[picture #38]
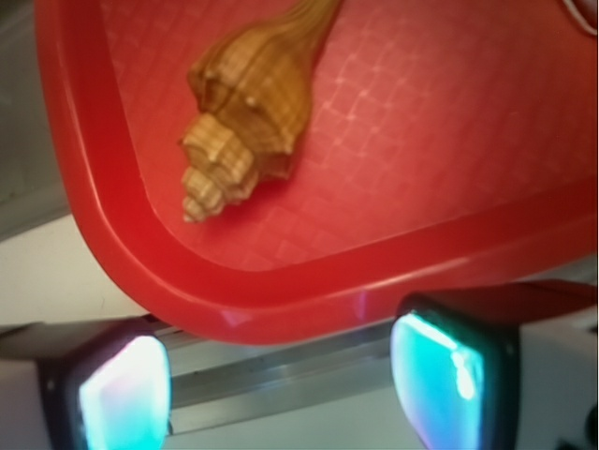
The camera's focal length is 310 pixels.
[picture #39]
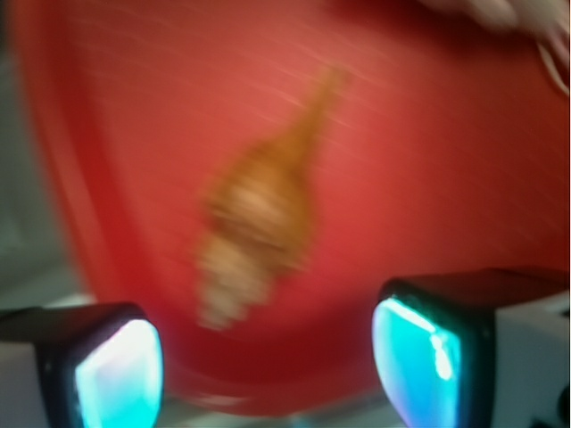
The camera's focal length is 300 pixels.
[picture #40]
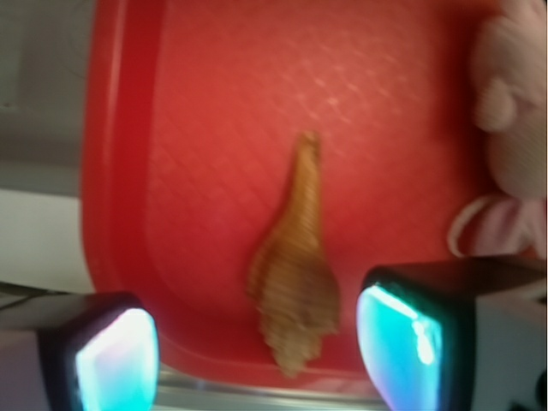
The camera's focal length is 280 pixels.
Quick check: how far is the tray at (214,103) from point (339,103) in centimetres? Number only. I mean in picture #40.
4.6
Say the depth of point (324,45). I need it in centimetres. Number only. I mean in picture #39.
10.1
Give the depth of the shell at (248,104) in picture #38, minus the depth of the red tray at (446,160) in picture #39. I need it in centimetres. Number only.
-3.5
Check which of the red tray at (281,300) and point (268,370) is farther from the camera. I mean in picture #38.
point (268,370)
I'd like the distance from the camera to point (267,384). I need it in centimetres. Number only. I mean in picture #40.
10.4
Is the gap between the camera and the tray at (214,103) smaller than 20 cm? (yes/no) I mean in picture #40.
Yes
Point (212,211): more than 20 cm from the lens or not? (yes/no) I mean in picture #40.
No
